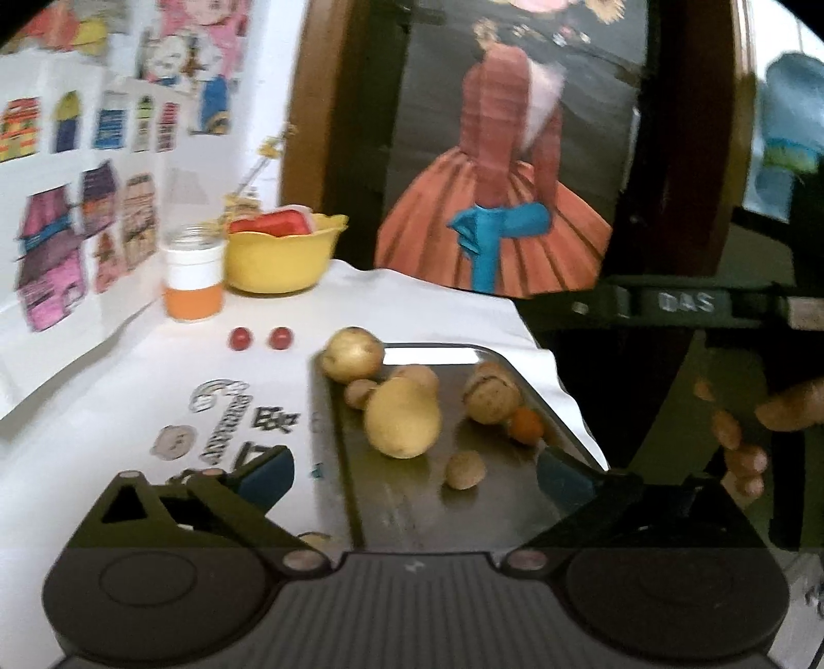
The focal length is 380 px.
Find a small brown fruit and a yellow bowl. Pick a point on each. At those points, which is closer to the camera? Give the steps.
Small brown fruit: pixel (464, 468), depth ≈ 25.0 cm
Yellow bowl: pixel (261, 263), depth ≈ 45.7 cm
Depths: 25.0 < 45.7
Answer: small brown fruit
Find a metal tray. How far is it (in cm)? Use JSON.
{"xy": [384, 505], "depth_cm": 23.8}
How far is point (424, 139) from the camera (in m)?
0.760
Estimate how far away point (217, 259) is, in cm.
39.9
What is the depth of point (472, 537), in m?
0.222
